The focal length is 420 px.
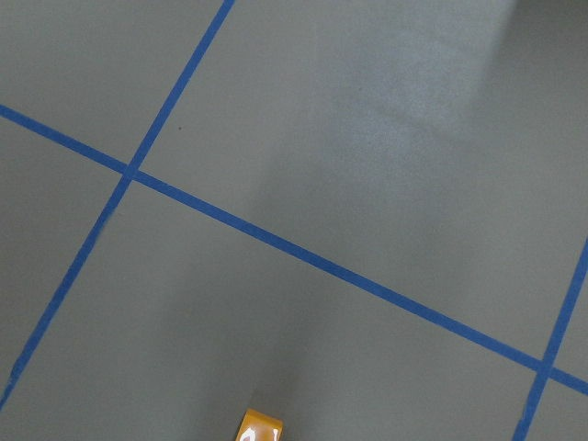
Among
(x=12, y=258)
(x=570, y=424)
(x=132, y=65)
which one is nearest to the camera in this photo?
(x=570, y=424)

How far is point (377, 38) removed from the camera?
0.41 metres

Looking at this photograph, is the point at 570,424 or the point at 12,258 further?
the point at 12,258

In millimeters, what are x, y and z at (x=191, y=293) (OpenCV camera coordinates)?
(-90, 65, 369)

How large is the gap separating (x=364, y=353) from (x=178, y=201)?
210 millimetres

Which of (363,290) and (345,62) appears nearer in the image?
(363,290)

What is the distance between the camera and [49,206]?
1.255ft

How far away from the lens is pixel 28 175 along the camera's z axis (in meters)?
0.39

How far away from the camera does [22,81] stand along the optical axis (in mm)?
404

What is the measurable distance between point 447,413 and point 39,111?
454 mm

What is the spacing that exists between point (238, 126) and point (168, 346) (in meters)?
0.20

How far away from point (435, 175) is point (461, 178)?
2.3cm

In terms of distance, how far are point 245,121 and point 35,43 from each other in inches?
8.73

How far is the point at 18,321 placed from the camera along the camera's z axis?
1.197 ft

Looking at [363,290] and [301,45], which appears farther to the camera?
[301,45]

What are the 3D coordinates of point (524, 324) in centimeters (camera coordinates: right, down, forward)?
(19.6, 9.1, 36.4)

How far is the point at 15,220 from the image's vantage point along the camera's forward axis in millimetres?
380

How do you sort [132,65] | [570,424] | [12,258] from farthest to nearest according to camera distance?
[132,65] → [12,258] → [570,424]

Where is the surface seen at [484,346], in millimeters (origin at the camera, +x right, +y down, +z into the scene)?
(161, 109, 361)

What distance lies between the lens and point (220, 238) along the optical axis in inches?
14.85

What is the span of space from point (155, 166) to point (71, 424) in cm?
22.9

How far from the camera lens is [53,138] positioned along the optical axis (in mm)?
394

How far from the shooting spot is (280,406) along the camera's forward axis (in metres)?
0.35
